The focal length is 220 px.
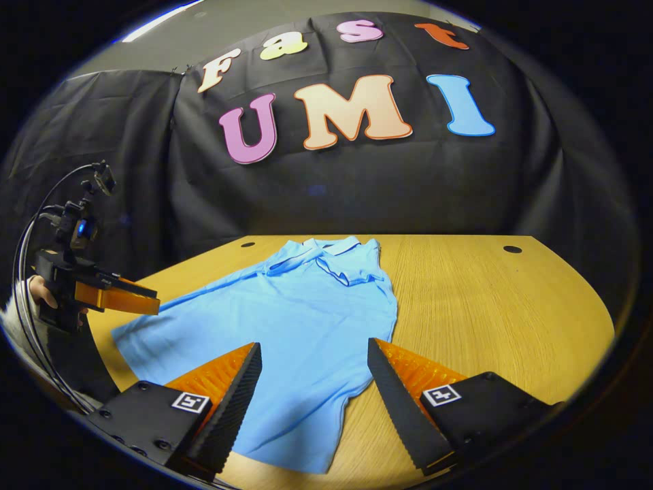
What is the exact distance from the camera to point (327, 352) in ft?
0.74

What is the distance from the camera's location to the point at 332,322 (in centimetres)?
28.5

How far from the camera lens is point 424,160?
1.910ft

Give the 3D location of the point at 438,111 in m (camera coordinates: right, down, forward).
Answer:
(0.370, -0.488, 0.500)

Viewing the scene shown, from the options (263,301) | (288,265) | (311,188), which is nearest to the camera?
(263,301)

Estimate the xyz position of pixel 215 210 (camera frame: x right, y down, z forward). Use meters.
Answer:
(-0.515, -0.186, 0.908)

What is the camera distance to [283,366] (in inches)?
8.14

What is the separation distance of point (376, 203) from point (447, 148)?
32.8 cm

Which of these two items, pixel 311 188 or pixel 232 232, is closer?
pixel 311 188

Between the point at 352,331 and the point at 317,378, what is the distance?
0.09m

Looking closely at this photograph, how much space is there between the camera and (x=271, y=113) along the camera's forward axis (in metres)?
0.66

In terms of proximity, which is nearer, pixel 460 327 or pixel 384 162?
pixel 460 327

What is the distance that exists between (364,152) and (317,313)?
57.9 cm

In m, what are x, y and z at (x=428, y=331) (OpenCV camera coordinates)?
(0.132, 0.122, 0.234)

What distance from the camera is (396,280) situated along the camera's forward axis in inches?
15.04

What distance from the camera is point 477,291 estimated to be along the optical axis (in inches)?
11.60

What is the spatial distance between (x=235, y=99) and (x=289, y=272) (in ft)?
2.84

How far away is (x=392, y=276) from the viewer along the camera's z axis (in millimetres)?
399

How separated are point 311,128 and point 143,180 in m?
0.82

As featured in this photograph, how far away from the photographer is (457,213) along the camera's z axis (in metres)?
0.60

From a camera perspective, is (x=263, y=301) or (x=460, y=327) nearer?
(x=460, y=327)

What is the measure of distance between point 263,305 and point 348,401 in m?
0.23

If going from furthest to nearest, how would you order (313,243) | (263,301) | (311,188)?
(311,188) → (313,243) → (263,301)
